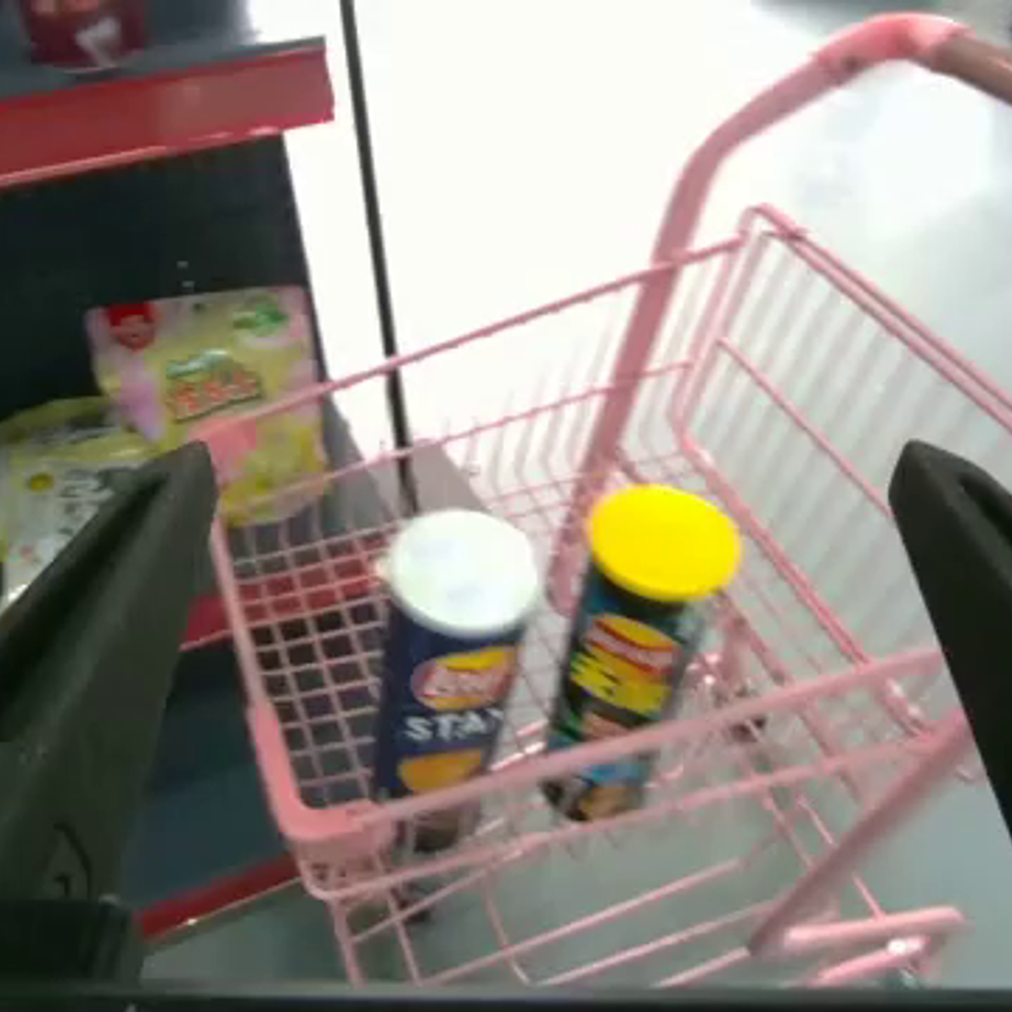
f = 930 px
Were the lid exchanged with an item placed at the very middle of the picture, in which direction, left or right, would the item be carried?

Right

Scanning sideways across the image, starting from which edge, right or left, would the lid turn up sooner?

Right

